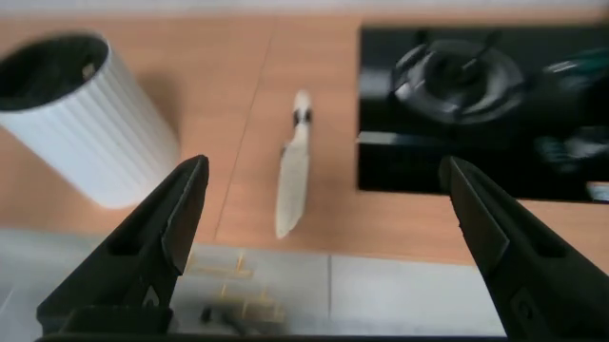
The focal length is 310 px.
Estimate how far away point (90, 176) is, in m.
0.388
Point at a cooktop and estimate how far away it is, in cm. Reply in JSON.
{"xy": [481, 94], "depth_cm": 48.1}
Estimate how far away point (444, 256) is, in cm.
36.3
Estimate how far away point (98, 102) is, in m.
0.348
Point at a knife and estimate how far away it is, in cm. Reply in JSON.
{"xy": [295, 157], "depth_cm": 44.4}
